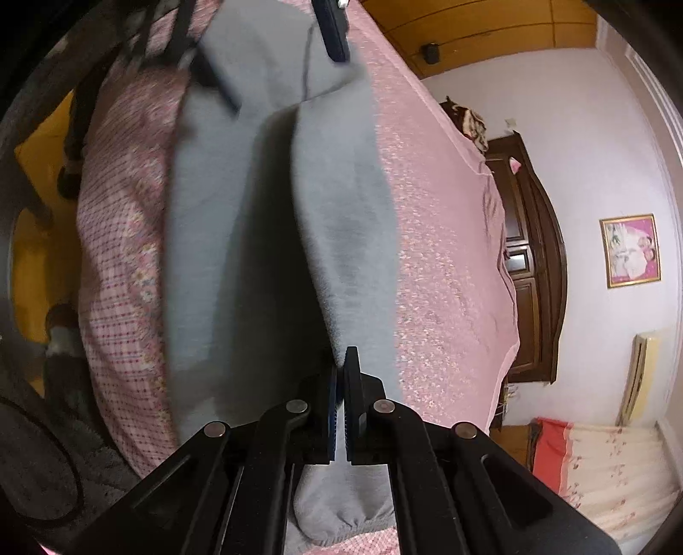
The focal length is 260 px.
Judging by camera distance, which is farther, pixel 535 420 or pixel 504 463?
pixel 535 420

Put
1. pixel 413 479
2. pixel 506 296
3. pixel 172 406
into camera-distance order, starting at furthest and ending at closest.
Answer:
1. pixel 506 296
2. pixel 172 406
3. pixel 413 479

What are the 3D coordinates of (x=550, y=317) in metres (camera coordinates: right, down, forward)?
(1.902, 0.277, 1.770)

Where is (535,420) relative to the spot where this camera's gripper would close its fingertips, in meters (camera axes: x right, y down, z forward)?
(1.962, 1.302, 1.669)

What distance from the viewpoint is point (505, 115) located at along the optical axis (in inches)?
68.47

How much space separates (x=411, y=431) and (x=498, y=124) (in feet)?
9.252

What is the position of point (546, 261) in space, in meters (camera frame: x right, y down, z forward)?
(1.833, -0.224, 1.776)

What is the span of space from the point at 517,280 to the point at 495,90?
1.944 m

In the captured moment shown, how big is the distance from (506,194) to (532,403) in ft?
6.656

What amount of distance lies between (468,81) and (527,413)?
11.383 feet

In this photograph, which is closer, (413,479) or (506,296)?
(413,479)

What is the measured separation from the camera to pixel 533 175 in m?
1.727

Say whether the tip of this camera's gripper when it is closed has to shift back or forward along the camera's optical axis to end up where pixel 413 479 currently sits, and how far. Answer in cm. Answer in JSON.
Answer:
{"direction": "back", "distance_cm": 8.4}

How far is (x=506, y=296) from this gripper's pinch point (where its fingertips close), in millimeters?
1949

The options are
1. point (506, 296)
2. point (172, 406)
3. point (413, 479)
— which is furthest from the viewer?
point (506, 296)

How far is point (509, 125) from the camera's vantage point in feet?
5.715

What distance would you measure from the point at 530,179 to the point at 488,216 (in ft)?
3.206

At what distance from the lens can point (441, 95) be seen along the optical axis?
2054mm

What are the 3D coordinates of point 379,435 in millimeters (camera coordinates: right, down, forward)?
(12, 45, 68)

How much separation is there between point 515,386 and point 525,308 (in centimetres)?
77.1

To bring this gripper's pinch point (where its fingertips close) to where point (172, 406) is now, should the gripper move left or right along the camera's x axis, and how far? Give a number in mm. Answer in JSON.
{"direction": "left", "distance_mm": 102}

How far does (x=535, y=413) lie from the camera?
1.829m

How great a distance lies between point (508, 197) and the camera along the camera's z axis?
6.243 ft

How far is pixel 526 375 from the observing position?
6.229 ft

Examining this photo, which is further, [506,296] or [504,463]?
[506,296]

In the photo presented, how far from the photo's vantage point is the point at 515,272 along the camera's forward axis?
1.946m

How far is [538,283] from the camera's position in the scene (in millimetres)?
1839
